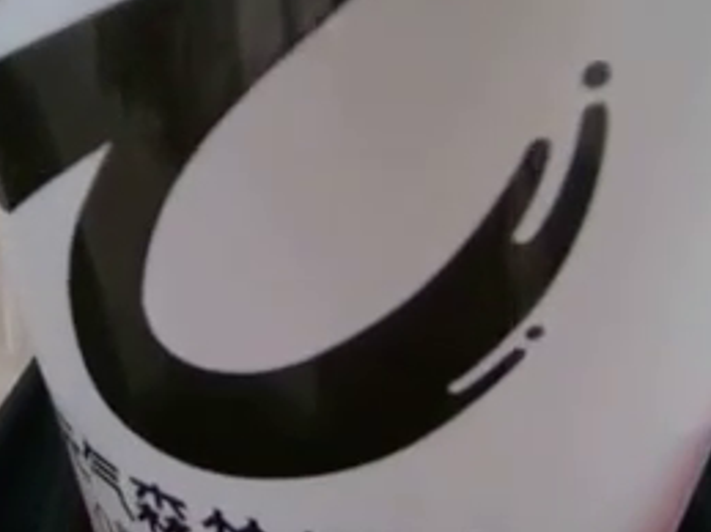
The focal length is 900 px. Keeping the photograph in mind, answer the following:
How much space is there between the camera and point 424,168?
0.055m

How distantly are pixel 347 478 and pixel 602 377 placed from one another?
1.9cm

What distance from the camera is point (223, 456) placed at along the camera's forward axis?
65mm

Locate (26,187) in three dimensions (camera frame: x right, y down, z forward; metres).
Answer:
(-0.023, -0.005, 0.061)

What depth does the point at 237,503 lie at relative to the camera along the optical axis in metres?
0.067

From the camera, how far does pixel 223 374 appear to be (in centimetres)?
6.2

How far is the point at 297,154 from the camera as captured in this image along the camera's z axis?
0.055 metres

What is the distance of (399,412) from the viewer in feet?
0.206

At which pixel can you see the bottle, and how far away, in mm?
[374,253], 58 mm

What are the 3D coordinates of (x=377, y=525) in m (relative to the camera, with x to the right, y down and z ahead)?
(0.001, 0.020, 0.067)

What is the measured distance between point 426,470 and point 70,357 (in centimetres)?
2.8

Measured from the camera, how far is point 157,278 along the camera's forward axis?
60 mm

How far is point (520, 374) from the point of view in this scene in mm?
63
